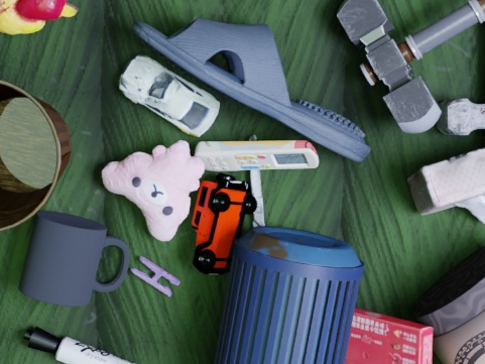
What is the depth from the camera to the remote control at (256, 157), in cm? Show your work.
Opposite edges: (194, 155), (317, 153)
True size across the line of sight: about 12.3 cm
Size in the image = sqrt((317 - 194)^2 + (155 - 153)^2) = 123 px
Focal length: about 930 px
Distance = focal length * true size / size in the image = 930 * 12.3 / 123 = 93.0 cm
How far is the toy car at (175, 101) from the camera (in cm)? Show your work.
Opposite edges: (124, 69), (214, 122)
True size across the line of sight: about 10.5 cm
Size in the image = sqrt((214 - 124)^2 + (122 - 69)^2) = 104 px
Distance = focal length * true size / size in the image = 930 * 10.5 / 104 = 93.9 cm
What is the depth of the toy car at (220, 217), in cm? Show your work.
Opposite edges: (235, 179), (199, 271)
True size across the line of sight: about 10.0 cm
Size in the image = sqrt((235 - 199)^2 + (271 - 179)^2) = 99 px
Distance = focal length * true size / size in the image = 930 * 10.0 / 99 = 93.9 cm
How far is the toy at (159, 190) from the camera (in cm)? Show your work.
Opposite edges: (106, 164), (175, 235)
True size across the line of sight: about 9.9 cm
Size in the image = sqrt((175 - 106)^2 + (235 - 164)^2) = 99 px
Distance = focal length * true size / size in the image = 930 * 9.9 / 99 = 93.0 cm
